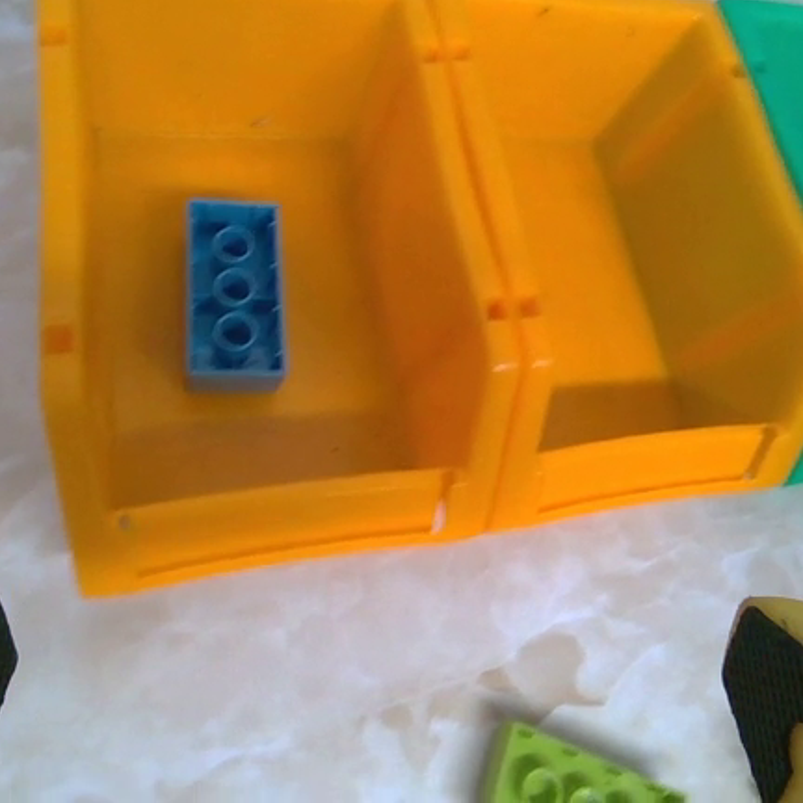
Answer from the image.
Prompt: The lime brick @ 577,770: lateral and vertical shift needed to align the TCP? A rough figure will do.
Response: 68 millimeters to the right, 145 millimeters down

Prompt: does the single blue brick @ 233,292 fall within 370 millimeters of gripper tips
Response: yes

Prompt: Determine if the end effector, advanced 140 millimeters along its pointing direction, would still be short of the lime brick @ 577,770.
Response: no

